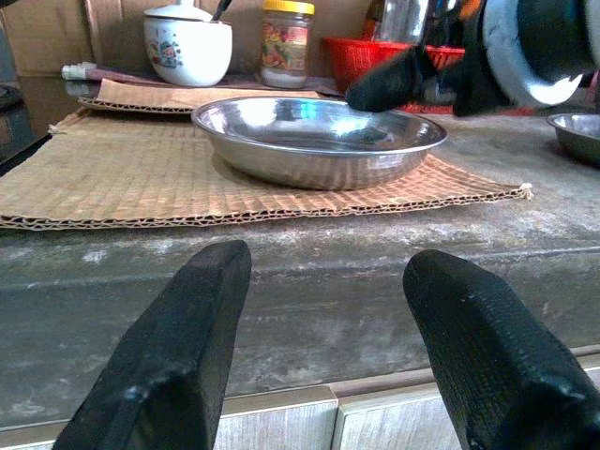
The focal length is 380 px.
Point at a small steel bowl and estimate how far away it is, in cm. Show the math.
Location: (307, 155)
Edge pixels: (208, 136), (426, 152)
Span in the image = √((426 - 208)² + (152 - 136)²) = 219 px
Real span ≈ 11.8 cm
Depth = focal length · real span / span in the image = 380 · 11.8 / 219 = 20.5 cm
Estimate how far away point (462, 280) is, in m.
0.077
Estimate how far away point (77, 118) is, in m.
0.309
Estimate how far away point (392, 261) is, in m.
0.169
